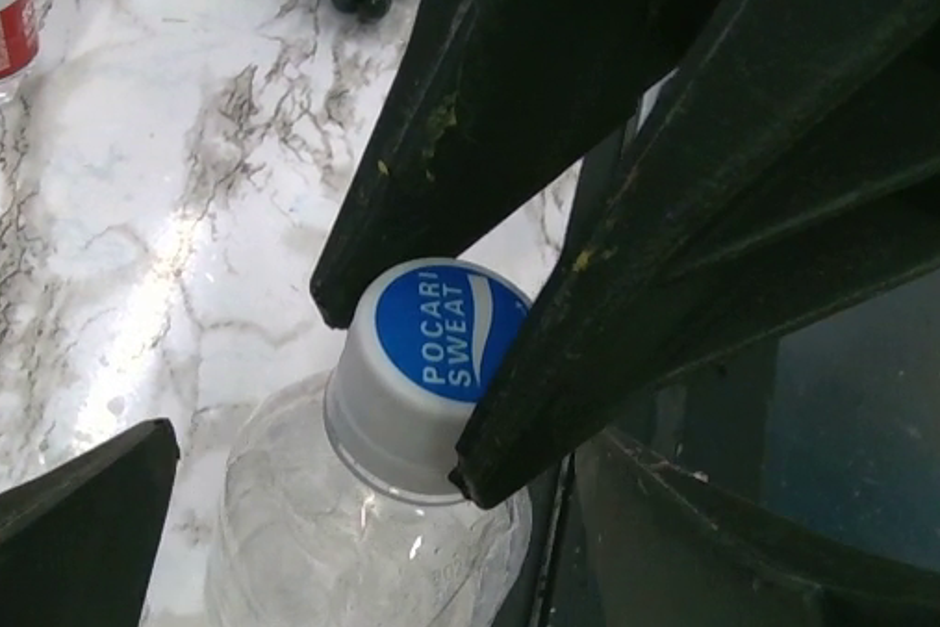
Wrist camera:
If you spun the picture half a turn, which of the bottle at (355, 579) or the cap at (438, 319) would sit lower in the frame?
The cap
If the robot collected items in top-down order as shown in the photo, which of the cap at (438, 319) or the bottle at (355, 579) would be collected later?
The bottle
